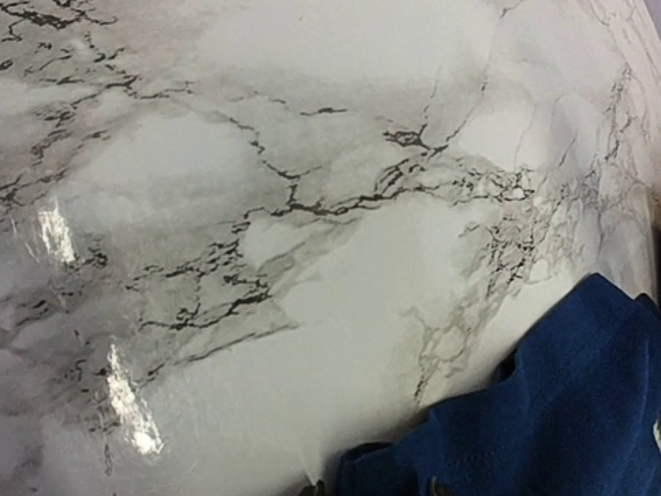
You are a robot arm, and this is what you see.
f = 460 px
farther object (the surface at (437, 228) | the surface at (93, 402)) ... The surface at (437, 228).
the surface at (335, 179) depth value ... 0.111 metres.
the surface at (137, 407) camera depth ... 0.079 metres.
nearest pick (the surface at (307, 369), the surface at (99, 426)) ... The surface at (99, 426).
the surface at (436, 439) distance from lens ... 0.109 metres.
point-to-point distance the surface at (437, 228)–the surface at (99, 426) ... 0.099 metres.
